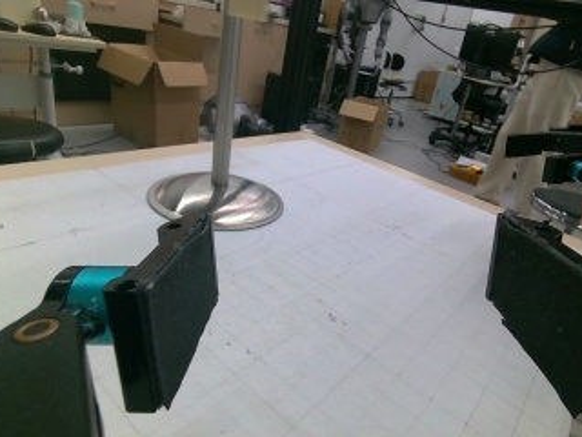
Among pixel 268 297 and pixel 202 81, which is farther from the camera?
pixel 202 81

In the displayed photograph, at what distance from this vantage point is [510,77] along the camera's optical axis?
3370 mm

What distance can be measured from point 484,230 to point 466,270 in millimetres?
131

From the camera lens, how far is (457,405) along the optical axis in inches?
9.57

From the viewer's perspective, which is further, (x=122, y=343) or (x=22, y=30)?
(x=22, y=30)

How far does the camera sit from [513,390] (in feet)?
0.85

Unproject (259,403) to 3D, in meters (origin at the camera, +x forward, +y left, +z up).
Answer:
(0.226, 0.018, -0.105)

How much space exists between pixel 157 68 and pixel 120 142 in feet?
1.73

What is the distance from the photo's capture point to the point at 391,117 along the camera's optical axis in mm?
3959

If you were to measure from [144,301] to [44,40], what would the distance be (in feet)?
5.32

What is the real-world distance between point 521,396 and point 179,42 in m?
2.59

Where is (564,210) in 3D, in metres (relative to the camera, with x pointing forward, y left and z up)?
(1.163, -0.846, 0.025)

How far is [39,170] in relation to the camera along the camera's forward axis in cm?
45.0

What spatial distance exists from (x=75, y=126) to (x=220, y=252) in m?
2.44

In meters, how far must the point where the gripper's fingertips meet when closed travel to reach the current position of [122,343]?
0.06

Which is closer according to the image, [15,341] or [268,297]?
[15,341]

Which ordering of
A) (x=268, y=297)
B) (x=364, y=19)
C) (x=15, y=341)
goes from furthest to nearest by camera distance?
(x=364, y=19) → (x=268, y=297) → (x=15, y=341)

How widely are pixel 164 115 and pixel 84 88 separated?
0.56 metres

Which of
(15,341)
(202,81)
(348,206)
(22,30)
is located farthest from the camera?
(202,81)

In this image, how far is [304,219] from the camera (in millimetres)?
444

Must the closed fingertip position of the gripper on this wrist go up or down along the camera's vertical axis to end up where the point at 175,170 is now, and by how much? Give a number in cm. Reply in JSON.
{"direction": "up", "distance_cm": 6.9}

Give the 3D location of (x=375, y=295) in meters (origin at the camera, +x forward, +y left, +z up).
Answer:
(0.335, -0.073, -0.066)

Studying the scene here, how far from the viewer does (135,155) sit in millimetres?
532

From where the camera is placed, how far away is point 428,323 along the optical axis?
0.31m

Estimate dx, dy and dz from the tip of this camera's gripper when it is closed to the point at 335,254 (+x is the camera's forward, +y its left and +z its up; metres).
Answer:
(0.274, -0.028, -0.027)

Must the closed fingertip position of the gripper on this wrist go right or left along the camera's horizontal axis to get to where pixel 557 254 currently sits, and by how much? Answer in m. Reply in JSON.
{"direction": "right", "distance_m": 0.036}

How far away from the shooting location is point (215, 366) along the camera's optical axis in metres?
0.24
